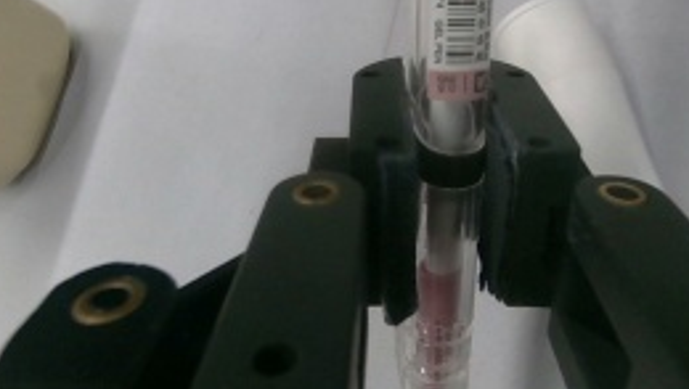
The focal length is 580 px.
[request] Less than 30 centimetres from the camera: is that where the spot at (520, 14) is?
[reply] yes
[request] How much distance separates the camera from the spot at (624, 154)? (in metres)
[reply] 0.115 metres
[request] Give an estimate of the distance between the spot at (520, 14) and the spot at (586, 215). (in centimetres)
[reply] 7.5 centimetres
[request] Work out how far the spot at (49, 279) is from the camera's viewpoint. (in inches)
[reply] 9.1 inches
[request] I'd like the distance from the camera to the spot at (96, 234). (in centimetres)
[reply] 22.5 centimetres
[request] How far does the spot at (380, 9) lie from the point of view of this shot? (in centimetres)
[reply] 18.3 centimetres
